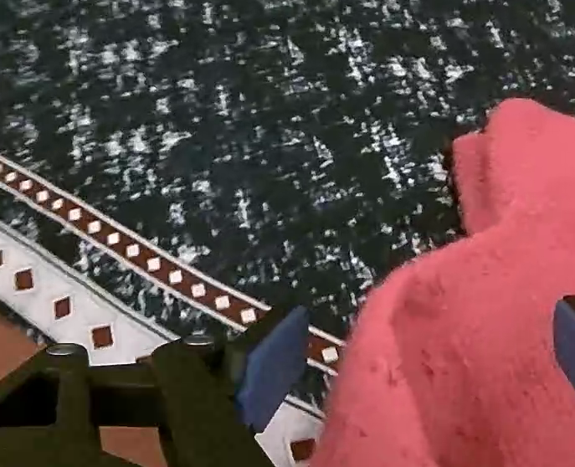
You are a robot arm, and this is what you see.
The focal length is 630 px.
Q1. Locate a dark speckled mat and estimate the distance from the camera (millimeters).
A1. (324, 54), 263 mm

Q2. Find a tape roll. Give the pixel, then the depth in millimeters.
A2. I can't answer that: there isn't a tape roll in the photo.

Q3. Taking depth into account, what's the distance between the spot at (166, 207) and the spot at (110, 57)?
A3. roughly 87 mm

